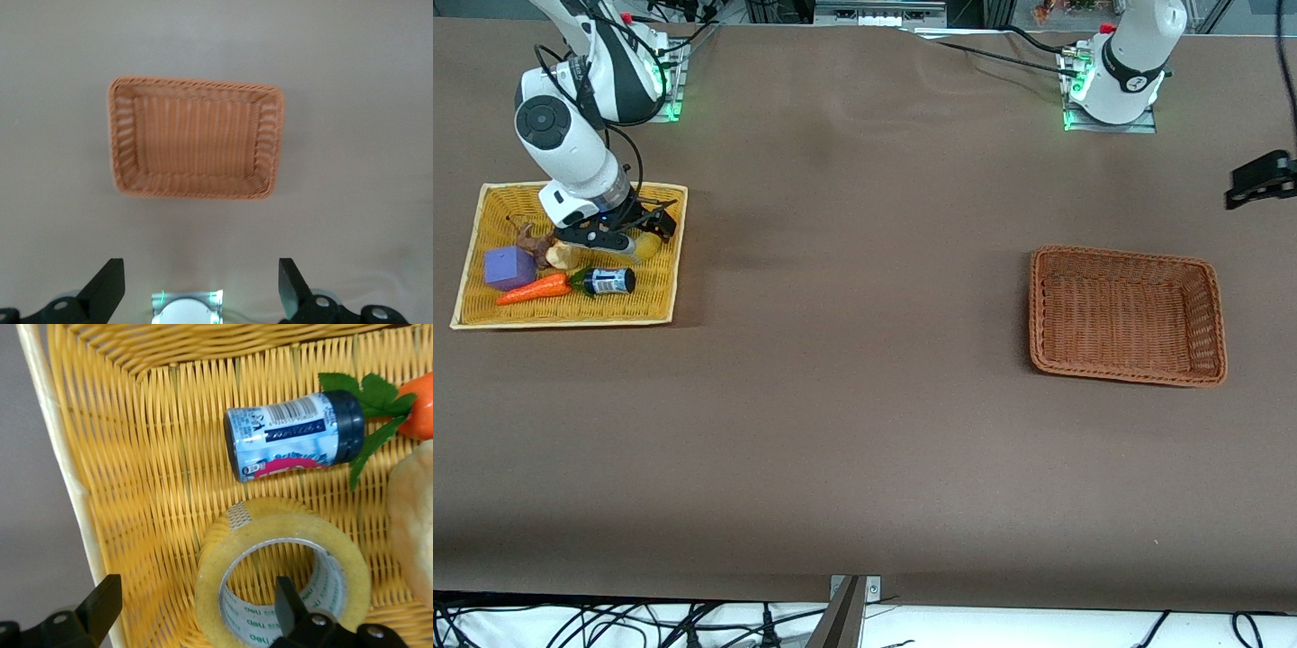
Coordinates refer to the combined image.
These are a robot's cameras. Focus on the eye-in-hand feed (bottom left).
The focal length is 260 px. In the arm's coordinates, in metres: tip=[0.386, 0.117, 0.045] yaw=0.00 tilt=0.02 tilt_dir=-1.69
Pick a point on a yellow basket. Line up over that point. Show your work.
Yellow basket: pixel (129, 479)
Going straight down, the gripper lands at: (200, 582)
Gap right in the image ≈ -0.050 m
Gap up in the image ≈ 0.062 m
Image right, in the arm's axes = (cos(yaw), sin(yaw)) = (cos(0.00), sin(0.00)) = (1.000, 0.000)
Image up, in the arm's axes = (-sin(yaw), cos(yaw)) = (0.000, 1.000)
Move = gap right × image right + gap up × image up = -0.050 × (1.000, 0.000) + 0.062 × (0.000, 1.000) = (-0.050, 0.062) m
Goal = tip + move = (0.386, 0.117) + (-0.050, 0.062) = (0.336, 0.179) m
Distance to move = √((-0.050)² + 0.062²) = 0.080 m
Lined up before moving (within 0.02 m)? 0.080 ≥ 0.02, so no
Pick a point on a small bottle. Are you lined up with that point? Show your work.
Small bottle: pixel (291, 435)
Going straight down, the gripper lands at: (200, 582)
Gap right in the image ≈ 0.054 m
Gap up in the image ≈ 0.089 m
Image right, in the arm's axes = (cos(yaw), sin(yaw)) = (cos(0.00), sin(0.00)) = (1.000, 0.000)
Image up, in the arm's axes = (-sin(yaw), cos(yaw)) = (0.000, 1.000)
Move = gap right × image right + gap up × image up = 0.054 × (1.000, 0.000) + 0.089 × (0.000, 1.000) = (0.054, 0.089) m
Goal = tip + move = (0.386, 0.117) + (0.054, 0.089) = (0.440, 0.206) m
Distance to move = √(0.054² + 0.089²) = 0.104 m
Lined up (within 0.02 m)? 0.104 ≥ 0.02, so no
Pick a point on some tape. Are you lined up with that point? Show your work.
Tape: pixel (284, 557)
Going straight down, the gripper lands at: (200, 582)
Gap right in the image ≈ 0.065 m
Gap up in the image ≈ -0.005 m (as if seen from straight overhead; perspective puts the point's pixel above the landing spot)
Image right, in the arm's axes = (cos(yaw), sin(yaw)) = (cos(0.00), sin(0.00)) = (1.000, 0.000)
Image up, in the arm's axes = (-sin(yaw), cos(yaw)) = (0.000, 1.000)
Move = gap right × image right + gap up × image up = 0.065 × (1.000, 0.000) + (-0.005) × (0.000, 1.000) = (0.065, -0.005) m
Goal = tip + move = (0.386, 0.117) + (0.065, -0.005) = (0.451, 0.112) m
Distance to move = √(0.065² + (-0.005)²) = 0.065 m
Lined up (within 0.02 m)? 0.065 ≥ 0.02, so no
